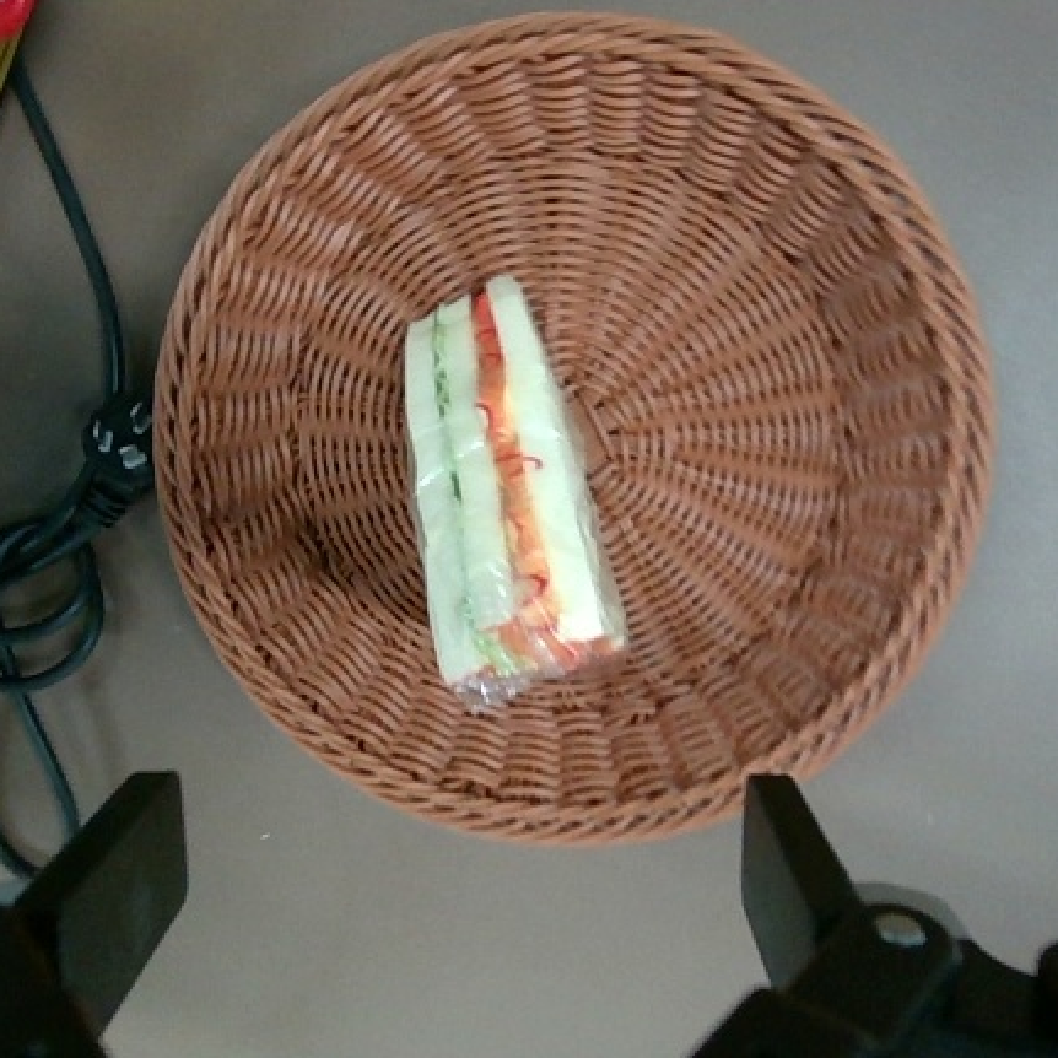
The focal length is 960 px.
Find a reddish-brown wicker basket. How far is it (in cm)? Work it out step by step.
Position in the image: (781, 200)
Edge pixels: (158, 428), (990, 428)
Span in the image = 990 - 158 = 832 px
True span: about 28.9 cm
Depth = focal length * true span / span in the image = 960 * 28.9 / 832 = 33.3 cm
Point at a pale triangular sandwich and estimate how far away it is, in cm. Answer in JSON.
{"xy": [504, 494], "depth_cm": 28.9}
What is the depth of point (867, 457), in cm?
35.8
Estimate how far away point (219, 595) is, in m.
0.34
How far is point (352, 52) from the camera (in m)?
0.37
